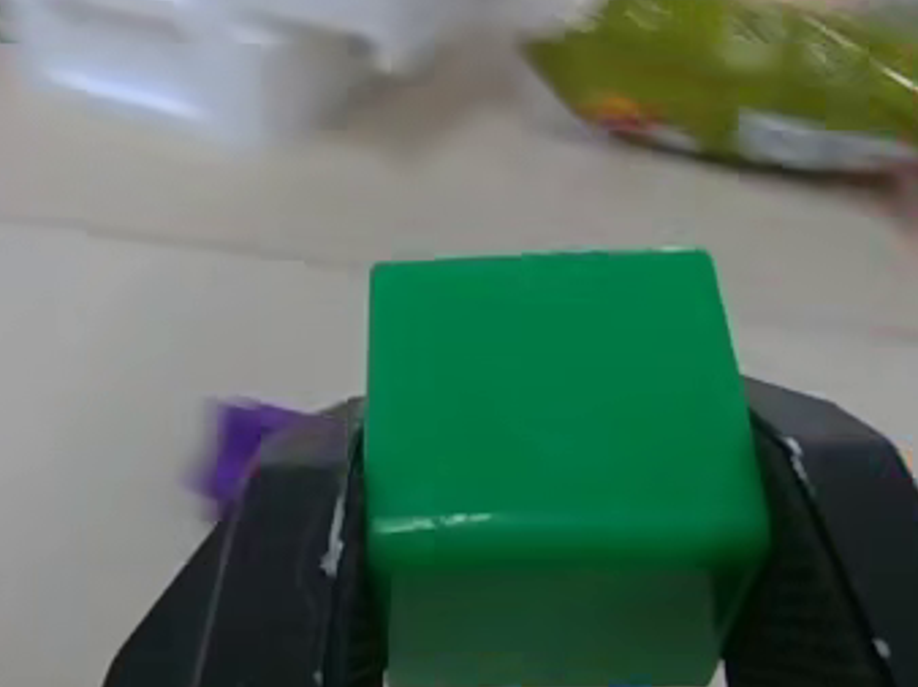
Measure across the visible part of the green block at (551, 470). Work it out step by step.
True span ~ 2.8 cm
Edge pixels: (367, 476), (756, 465)
Span in the image = sqrt((756 - 367)**2 + (476 - 465)**2) = 389 px
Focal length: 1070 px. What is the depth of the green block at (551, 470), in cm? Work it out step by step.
Distance from the camera = focal length * true span / span in the image = 1070 * 2.8 / 389 = 7.7 cm
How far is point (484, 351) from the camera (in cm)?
8.5
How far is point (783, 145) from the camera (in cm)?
42.6
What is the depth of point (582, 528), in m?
0.075
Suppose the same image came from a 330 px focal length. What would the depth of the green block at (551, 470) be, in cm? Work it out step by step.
Distance from the camera = focal length * true span / span in the image = 330 * 2.8 / 389 = 2.4 cm
